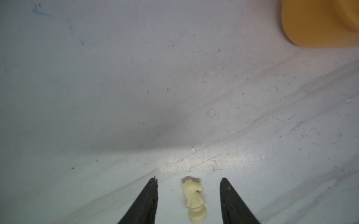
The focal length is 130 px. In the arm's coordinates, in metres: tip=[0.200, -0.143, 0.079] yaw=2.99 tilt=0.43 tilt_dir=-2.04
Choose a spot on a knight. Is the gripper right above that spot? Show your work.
Knight: pixel (194, 199)
Spot straight below the gripper: (177, 150)
Error right in the picture: about 0.019 m
Error up in the picture: about -0.055 m
Picture right, in the arm's axes = (cos(yaw), sin(yaw)) = (cos(2.99), sin(2.99)) = (-0.989, 0.151)
Picture up, in the arm's axes = (-sin(yaw), cos(yaw)) = (-0.151, -0.989)
Move = error right * picture right + error up * picture up = 0.019 * (-0.989, 0.151) + (-0.055) * (-0.151, -0.989) = (-0.010, 0.057) m
Goal = tip + move = (0.200, -0.143) + (-0.010, 0.057) = (0.190, -0.086) m
Length of the move = sqrt((-0.010)^2 + 0.057^2) = 0.058 m
Lined up (within 0.02 m)? 0.058 >= 0.02, so no
